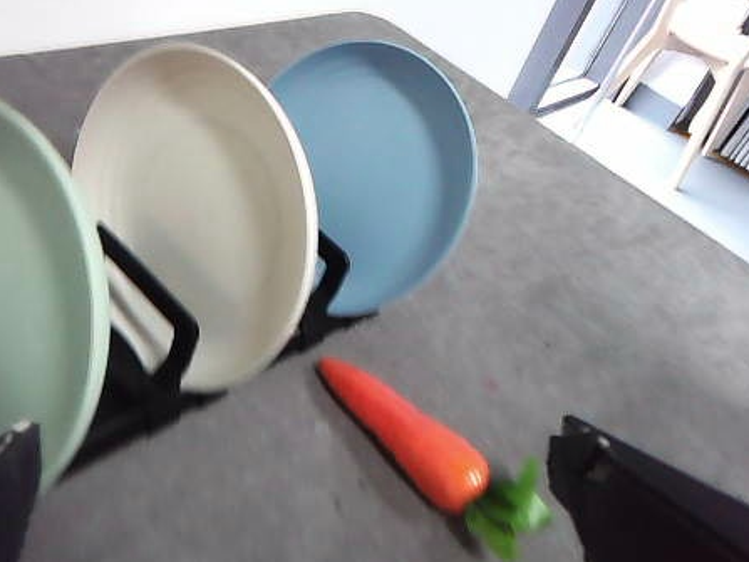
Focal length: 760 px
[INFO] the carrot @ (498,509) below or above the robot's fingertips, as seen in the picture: below
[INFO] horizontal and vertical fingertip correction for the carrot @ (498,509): right 12.1 centimeters and down 21.7 centimeters
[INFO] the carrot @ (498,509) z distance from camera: 46.8 centimeters
